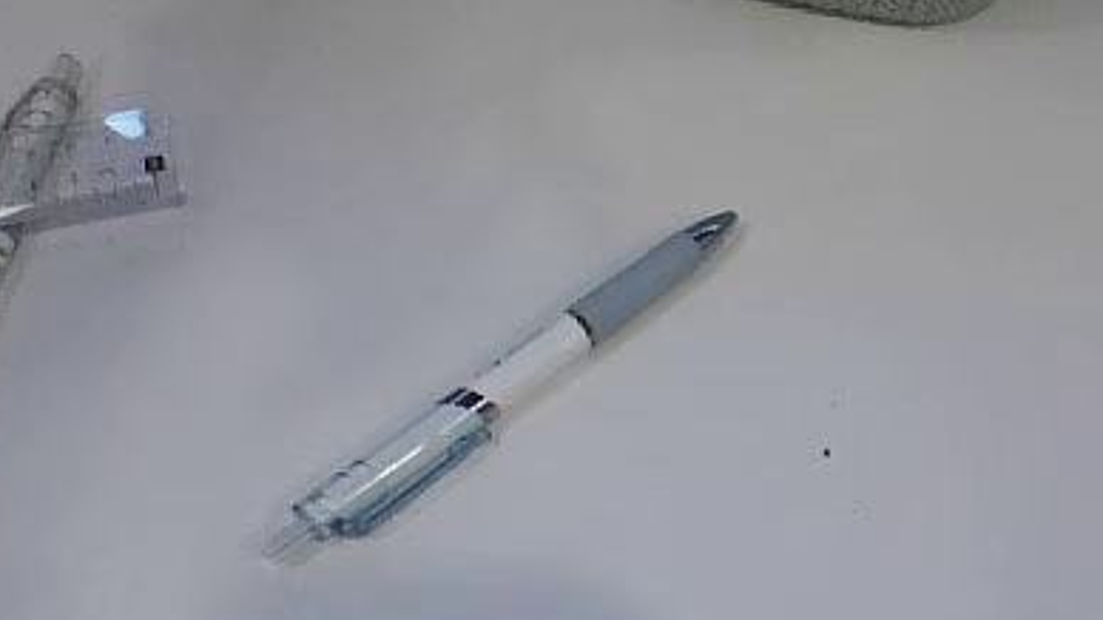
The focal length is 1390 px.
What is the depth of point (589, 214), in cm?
37.7
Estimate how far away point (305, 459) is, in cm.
34.0
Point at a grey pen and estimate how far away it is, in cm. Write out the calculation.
Pixel: (362, 496)
Edge pixels: (277, 556), (718, 244)
Span in pixels = √((718 − 277)² + (556 − 244)²) = 540 px
Actual span ≈ 13.7 cm
Depth = focal length × actual span ÷ span in pixels = 1390 × 13.7 ÷ 540 = 35.3 cm
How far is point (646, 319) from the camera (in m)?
0.36
